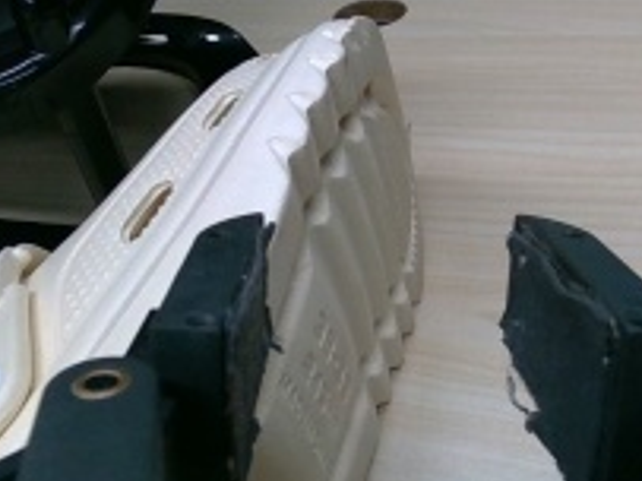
lens-to-spot at pixel x=599, y=52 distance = 37.3 cm
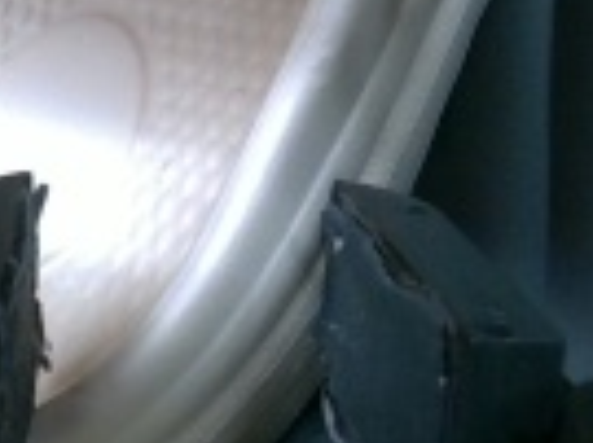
lens-to-spot at pixel x=353, y=410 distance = 9.3 cm
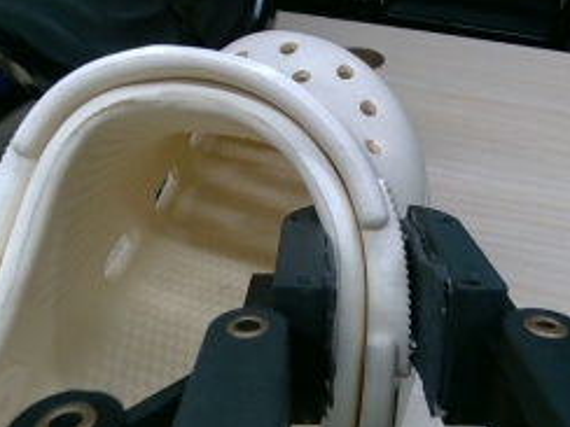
lens-to-spot at pixel x=244, y=29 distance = 24.8 cm
